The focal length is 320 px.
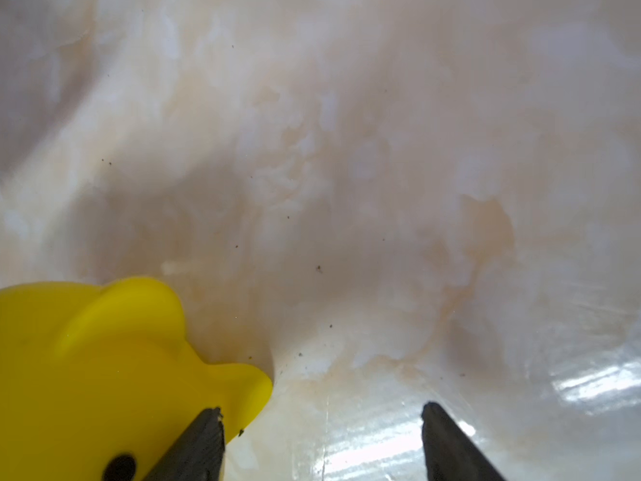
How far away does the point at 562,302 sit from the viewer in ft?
0.322

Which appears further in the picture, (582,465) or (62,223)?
(62,223)

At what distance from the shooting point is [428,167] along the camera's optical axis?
0.359 feet

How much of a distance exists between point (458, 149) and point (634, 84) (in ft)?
0.149

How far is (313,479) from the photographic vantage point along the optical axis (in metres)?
0.136

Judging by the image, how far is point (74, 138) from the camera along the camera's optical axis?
0.175 m

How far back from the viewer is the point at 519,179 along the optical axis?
10.0 centimetres

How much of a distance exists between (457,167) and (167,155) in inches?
4.95

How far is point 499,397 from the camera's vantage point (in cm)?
10.7

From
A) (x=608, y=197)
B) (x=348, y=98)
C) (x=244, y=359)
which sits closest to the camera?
(x=608, y=197)

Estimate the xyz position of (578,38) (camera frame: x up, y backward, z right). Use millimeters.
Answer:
(53, -92, 73)

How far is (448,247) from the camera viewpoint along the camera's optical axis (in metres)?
0.109

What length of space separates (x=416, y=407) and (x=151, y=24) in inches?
7.46

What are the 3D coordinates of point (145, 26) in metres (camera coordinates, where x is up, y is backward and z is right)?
(0.092, -0.150, -0.081)

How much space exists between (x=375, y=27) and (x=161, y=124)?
102 mm

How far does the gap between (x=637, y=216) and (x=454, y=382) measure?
0.070 metres

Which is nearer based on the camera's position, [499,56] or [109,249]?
[499,56]

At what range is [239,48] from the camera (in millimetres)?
133

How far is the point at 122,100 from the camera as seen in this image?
0.159 metres

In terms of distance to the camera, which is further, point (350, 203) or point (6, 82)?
point (6, 82)

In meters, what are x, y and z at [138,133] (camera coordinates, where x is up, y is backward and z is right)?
(0.048, -0.157, -0.088)

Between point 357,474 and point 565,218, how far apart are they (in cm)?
11.4

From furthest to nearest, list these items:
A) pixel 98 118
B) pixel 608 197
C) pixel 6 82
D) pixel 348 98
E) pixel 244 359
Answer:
1. pixel 6 82
2. pixel 98 118
3. pixel 244 359
4. pixel 348 98
5. pixel 608 197
